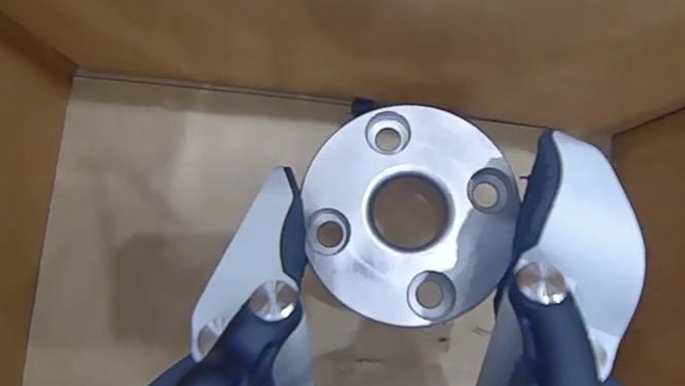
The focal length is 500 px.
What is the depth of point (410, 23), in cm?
12.5
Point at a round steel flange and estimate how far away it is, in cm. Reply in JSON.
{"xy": [420, 263], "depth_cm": 11.4}
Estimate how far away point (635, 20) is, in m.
0.11
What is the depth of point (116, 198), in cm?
18.7
